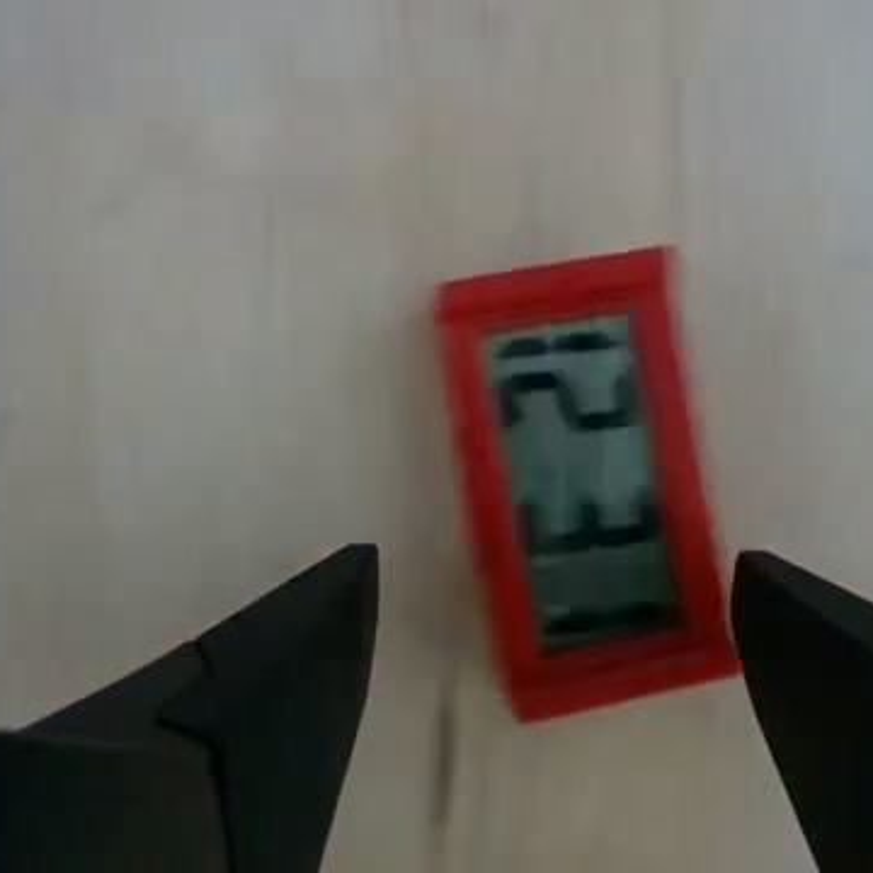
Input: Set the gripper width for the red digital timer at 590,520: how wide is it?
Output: 0.034m
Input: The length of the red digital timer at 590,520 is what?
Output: 0.062m
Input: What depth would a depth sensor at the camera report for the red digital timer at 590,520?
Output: 0.113m
